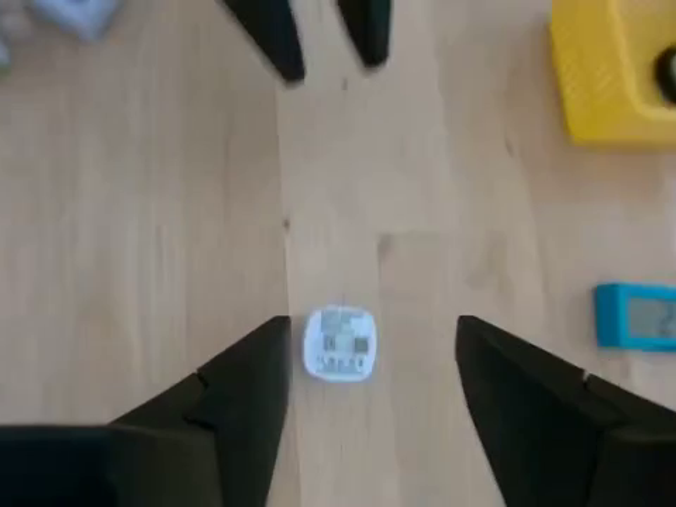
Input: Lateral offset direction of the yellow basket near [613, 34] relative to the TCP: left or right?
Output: For the yellow basket near [613, 34], it's right.
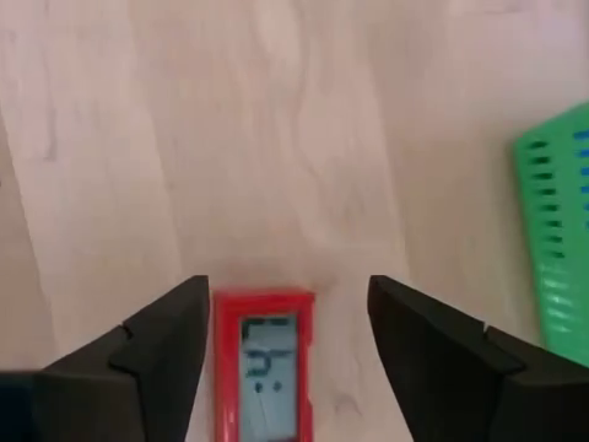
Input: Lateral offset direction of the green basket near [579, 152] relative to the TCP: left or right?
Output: For the green basket near [579, 152], it's right.
